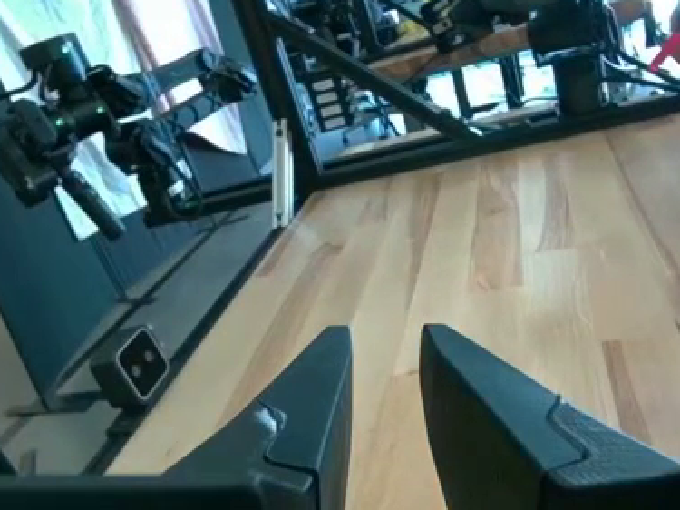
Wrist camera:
Report the point-to-point distance between the spot at (534, 440) and the spot at (260, 200). Give it in cm. 84.0
The spot at (534, 440) is how far from the camera? Give it in cm. 6.5
closer one? the spot at (593, 84) / the spot at (575, 184) spot at (575, 184)
How far away from the viewer does the spot at (581, 454) sit? Give it in cm. 6.2
How far away from the viewer does the spot at (260, 200) sit? Give it in cm. 88.7
